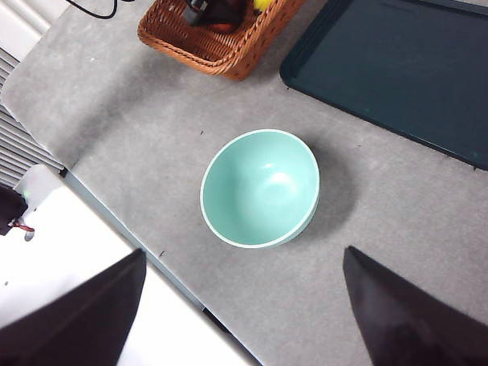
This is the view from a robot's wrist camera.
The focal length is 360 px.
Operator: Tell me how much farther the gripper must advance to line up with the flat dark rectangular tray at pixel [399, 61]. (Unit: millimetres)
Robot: 304 millimetres.
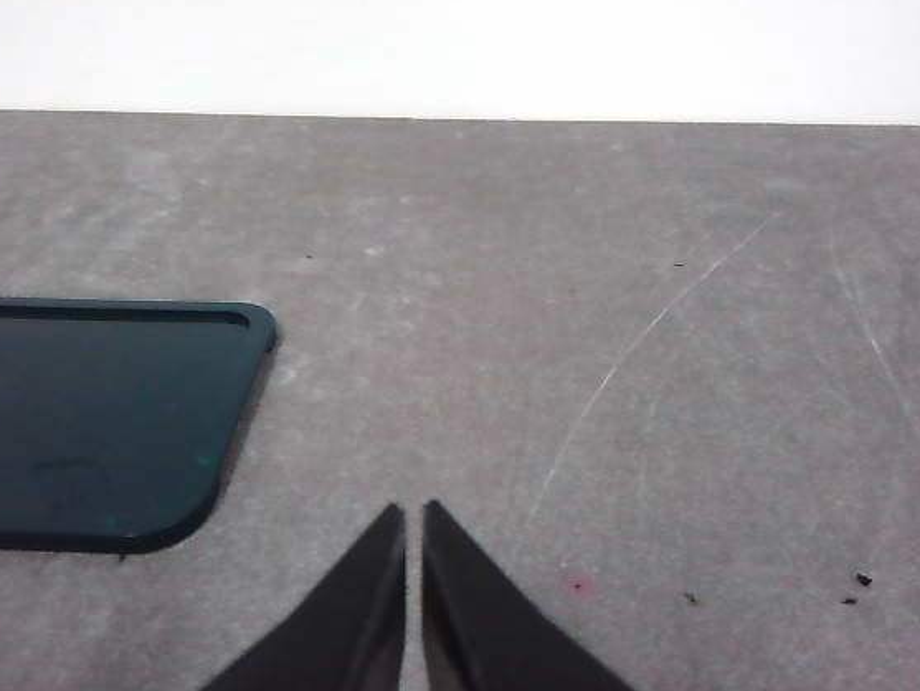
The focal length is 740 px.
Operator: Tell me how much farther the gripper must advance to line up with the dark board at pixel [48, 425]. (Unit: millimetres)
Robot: 180 millimetres.
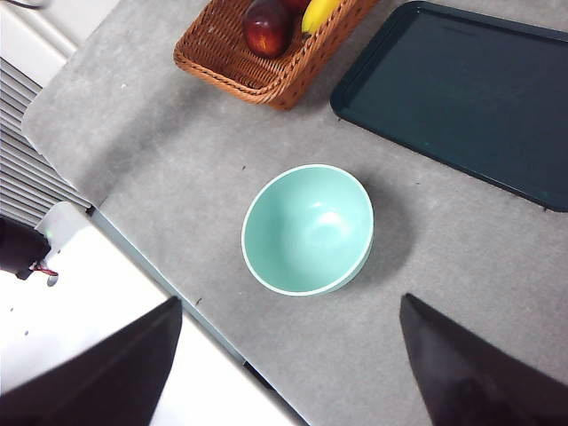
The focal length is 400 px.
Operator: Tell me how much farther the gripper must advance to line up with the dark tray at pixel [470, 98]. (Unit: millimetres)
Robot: 293 millimetres.
